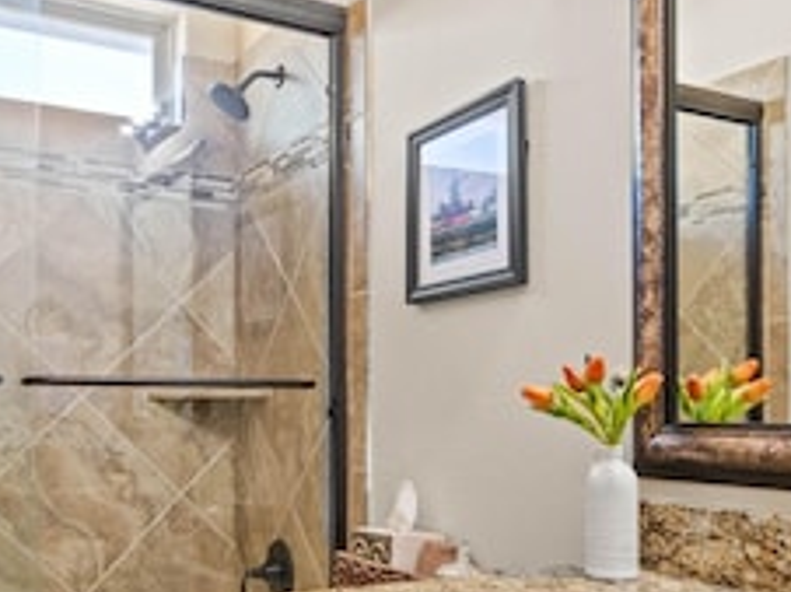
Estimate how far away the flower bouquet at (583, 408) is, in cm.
126.3
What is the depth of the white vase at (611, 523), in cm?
123.1
